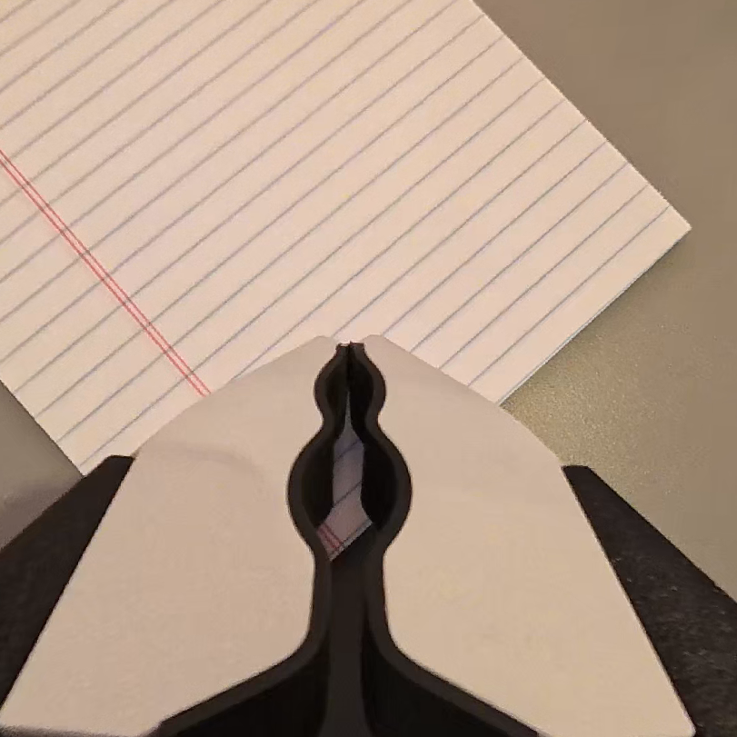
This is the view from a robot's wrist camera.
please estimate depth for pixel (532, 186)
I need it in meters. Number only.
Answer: 0.160
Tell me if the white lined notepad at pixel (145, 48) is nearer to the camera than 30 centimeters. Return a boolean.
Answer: True
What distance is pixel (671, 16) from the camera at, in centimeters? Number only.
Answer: 17.0
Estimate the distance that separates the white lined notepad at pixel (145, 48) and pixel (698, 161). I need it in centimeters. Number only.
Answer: 12.3
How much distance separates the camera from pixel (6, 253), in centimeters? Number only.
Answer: 14.9
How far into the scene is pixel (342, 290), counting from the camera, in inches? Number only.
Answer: 6.0
